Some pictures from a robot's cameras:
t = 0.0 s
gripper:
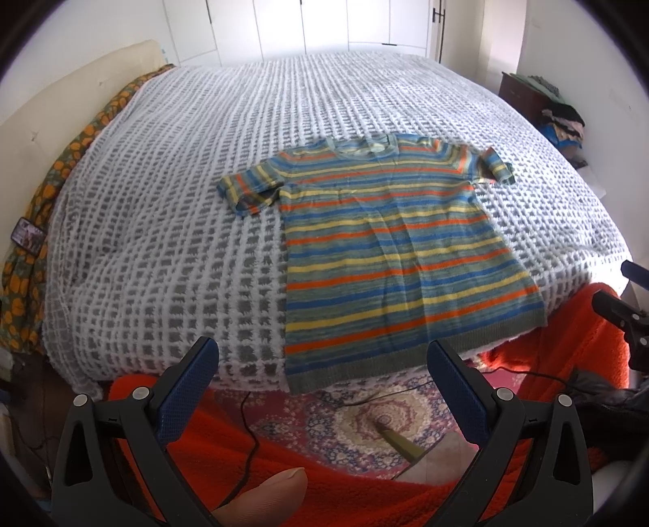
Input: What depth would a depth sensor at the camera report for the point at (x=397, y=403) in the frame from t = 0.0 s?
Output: 66.6 centimeters
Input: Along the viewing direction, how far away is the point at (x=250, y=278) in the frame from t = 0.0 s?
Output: 36.6 centimeters
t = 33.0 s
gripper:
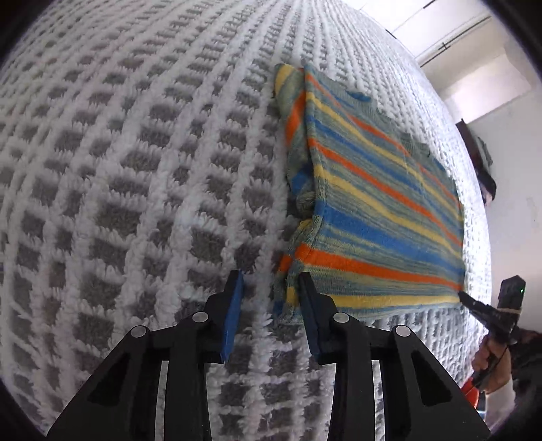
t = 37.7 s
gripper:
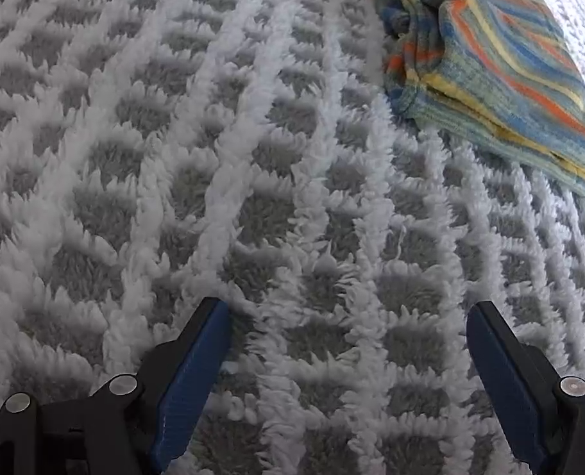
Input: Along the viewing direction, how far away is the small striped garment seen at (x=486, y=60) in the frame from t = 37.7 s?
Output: 17.6 centimeters
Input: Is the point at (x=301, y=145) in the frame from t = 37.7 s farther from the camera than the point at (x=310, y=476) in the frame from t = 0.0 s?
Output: No
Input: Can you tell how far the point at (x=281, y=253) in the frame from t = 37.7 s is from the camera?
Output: 12.6 centimeters
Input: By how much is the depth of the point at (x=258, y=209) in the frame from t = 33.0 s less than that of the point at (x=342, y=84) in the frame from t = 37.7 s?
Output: 5.5 centimeters
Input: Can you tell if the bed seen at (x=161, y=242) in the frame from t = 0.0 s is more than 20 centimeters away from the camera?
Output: Yes
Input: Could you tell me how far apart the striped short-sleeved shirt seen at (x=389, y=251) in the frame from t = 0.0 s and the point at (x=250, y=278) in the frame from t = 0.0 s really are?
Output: 21.4 centimeters
